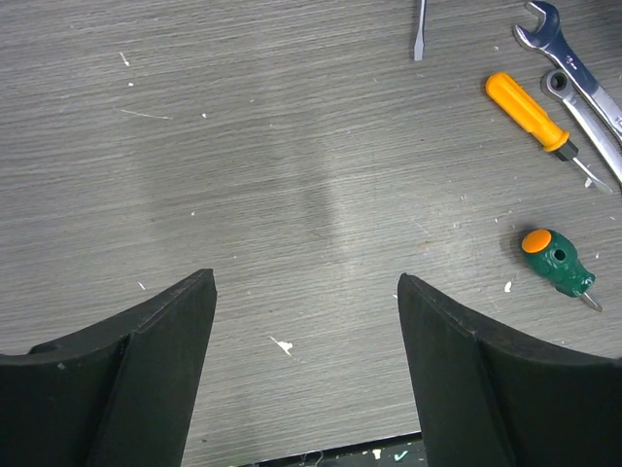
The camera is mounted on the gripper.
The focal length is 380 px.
Along the approach direction, how far is the orange-handled screwdriver seen at (503, 89) past the fingertips? Use cm. Number only.
17.6
The orange-handled screwdriver seen at (503, 89), left of the hand or right of it?
right
Need the left-right offset of the stubby green-handled screwdriver seen at (549, 253) wrt the fingertips. Use cm. Number only. Use signs: + is right.
17.8
Depth of the stubby green-handled screwdriver seen at (549, 253) from the viewer? Use cm. Number only.
27.9
